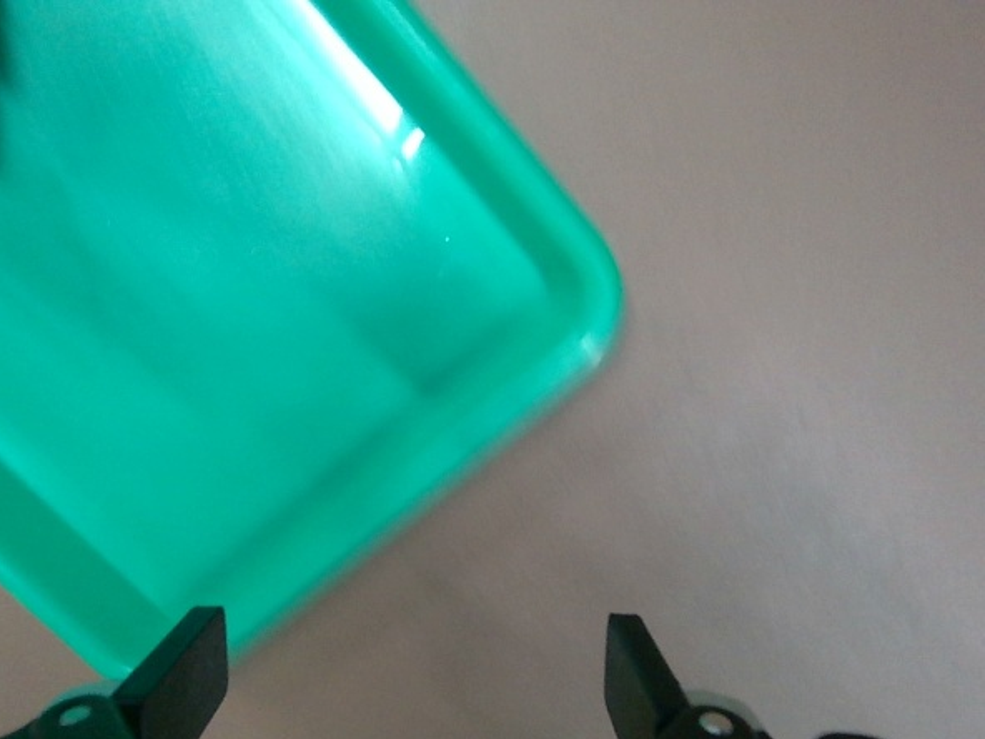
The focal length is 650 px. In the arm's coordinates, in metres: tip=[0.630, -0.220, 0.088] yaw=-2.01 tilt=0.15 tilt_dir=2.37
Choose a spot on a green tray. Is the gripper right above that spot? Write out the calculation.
Green tray: pixel (255, 275)
Where the gripper would land: (442, 511)
Gap right in the picture ≈ -0.066 m
Gap up in the picture ≈ 0.093 m
Picture right, in the arm's axes = (cos(yaw), sin(yaw)) = (cos(-2.01), sin(-2.01)) = (-0.425, -0.905)
Picture up, in the arm's axes = (-sin(yaw), cos(yaw)) = (0.905, -0.425)
Move = gap right × picture right + gap up × picture up = -0.066 × (-0.425, -0.905) + 0.093 × (0.905, -0.425) = (0.112, 0.020) m
Target = tip + move = (0.630, -0.220) + (0.112, 0.020) = (0.742, -0.200) m
Distance to move = √(0.112² + 0.020²) = 0.114 m
Lined up (within 0.02 m)? 0.114 ≥ 0.02, so no
